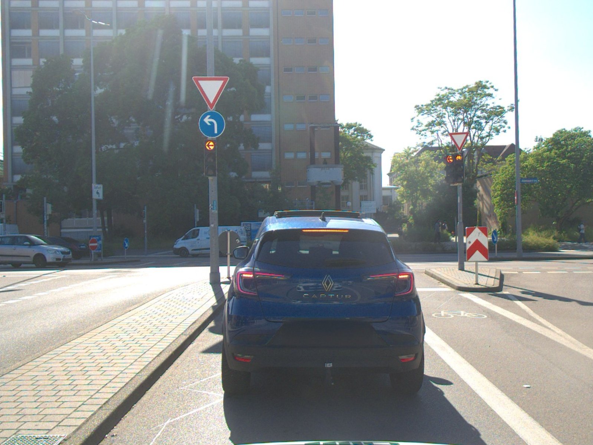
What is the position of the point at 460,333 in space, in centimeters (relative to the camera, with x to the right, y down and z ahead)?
(226, 146, 820)

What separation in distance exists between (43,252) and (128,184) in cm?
2306

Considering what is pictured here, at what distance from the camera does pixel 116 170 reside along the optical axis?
48931mm

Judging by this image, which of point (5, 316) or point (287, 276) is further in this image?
point (5, 316)

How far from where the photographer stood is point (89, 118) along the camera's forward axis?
198 ft

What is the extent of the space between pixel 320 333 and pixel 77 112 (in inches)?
1948

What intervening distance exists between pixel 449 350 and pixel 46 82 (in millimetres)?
51087

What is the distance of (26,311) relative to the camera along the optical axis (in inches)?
437

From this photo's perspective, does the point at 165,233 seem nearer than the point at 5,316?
No

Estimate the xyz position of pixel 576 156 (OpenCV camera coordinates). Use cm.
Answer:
(2148, -483, 4511)

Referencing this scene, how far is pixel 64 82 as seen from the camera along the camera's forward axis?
1996 inches

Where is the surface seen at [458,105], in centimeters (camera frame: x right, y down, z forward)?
(1777, -1228, 6508)

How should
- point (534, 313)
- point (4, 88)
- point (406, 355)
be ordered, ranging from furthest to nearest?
point (4, 88) > point (534, 313) > point (406, 355)

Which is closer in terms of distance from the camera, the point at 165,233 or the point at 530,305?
the point at 530,305

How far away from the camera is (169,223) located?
171ft

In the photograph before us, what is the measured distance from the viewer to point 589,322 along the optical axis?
9.05 metres

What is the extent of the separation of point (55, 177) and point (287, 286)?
45.8 m

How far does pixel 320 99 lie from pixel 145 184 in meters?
35.7

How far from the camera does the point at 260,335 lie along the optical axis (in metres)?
4.79

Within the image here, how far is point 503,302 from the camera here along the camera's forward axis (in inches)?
443

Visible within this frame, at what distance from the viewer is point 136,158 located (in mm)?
50335

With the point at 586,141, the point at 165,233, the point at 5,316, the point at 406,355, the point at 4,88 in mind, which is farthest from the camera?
the point at 4,88

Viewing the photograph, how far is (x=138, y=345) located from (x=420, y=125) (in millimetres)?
65879
